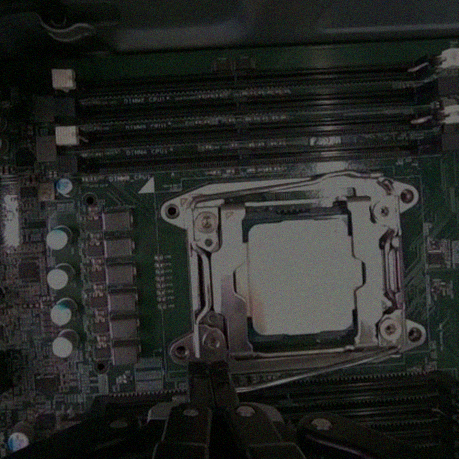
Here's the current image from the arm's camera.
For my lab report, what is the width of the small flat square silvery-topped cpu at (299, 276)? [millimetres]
Around 45 mm, I'd say.
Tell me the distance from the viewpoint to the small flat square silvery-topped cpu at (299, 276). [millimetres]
Maybe 164 mm.
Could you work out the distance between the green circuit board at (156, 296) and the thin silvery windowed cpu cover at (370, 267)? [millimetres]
Around 84 mm.
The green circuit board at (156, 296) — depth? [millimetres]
About 171 mm from the camera.
